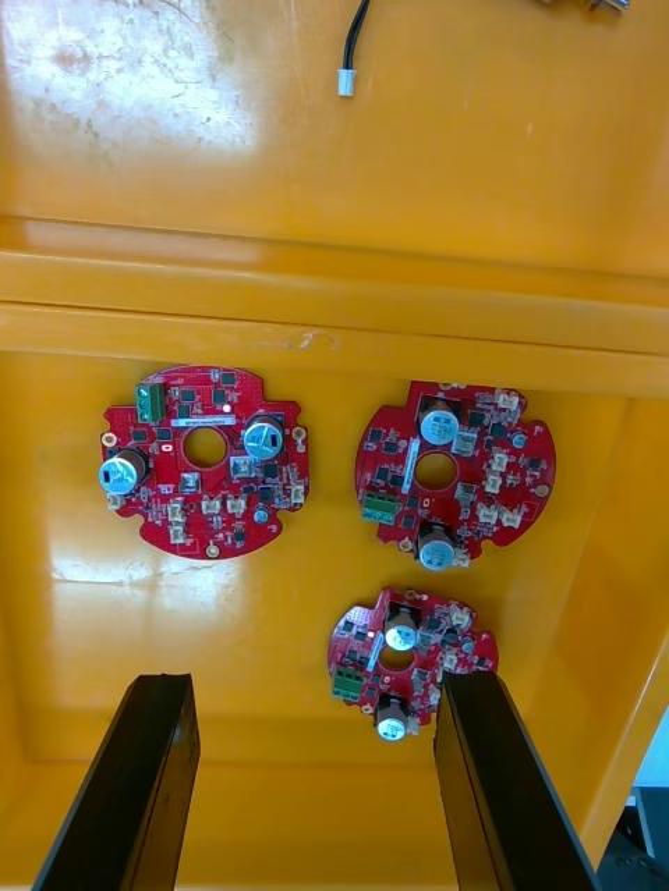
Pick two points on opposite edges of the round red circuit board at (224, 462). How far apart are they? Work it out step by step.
Real size ≈ 8.7 cm
Endpoints: (103, 462), (307, 462)
Size in the image = 307 - 103 = 204 px
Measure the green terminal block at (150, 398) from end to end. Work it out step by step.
Real size ≈ 1.6 cm
Endpoints: (150, 384), (150, 422)
Size in the image = 422 - 384 = 38 px
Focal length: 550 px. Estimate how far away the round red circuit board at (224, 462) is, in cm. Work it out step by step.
Depth = focal length × real size / size in the image = 550 × 8.7 / 204 = 23.5 cm
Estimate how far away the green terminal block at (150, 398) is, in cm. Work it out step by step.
Depth = focal length × real size / size in the image = 550 × 1.6 / 38 = 23.2 cm
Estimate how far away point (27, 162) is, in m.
0.205
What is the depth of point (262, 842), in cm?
29.8
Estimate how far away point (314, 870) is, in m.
0.289
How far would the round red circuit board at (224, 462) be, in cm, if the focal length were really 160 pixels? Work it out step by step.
Depth = focal length × real size / size in the image = 160 × 8.7 / 204 = 6.8 cm
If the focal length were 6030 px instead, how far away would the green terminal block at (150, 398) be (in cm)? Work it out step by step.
Depth = focal length × real size / size in the image = 6030 × 1.6 / 38 = 253.9 cm
